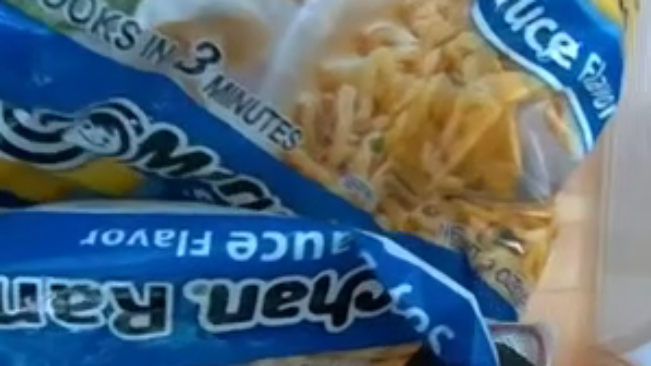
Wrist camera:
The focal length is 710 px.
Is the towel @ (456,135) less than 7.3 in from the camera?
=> No towel visible.
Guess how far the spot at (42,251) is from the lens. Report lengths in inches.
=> 3.6 in.
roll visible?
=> Nope.
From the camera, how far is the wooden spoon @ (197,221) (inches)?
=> Not visible.
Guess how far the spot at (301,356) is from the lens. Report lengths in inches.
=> 3.9 in.
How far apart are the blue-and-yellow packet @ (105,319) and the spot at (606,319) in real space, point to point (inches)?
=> 13.0 in.
